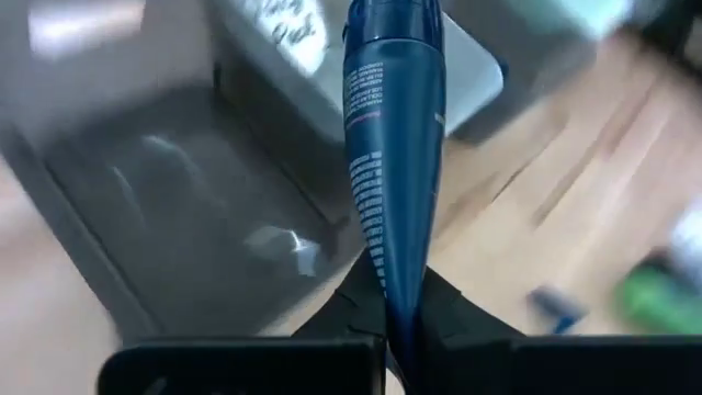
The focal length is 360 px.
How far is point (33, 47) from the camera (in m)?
0.183
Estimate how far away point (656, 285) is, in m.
0.284
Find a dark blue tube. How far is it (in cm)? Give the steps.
Location: (393, 34)
Endpoints: (352, 187), (437, 187)
Span in the image = 437 - 352 = 85 px
True span ≈ 2.0 cm
Distance from the camera = focal length × true span / span in the image = 360 × 2.0 / 85 = 8.5 cm
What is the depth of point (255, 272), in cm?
22.1
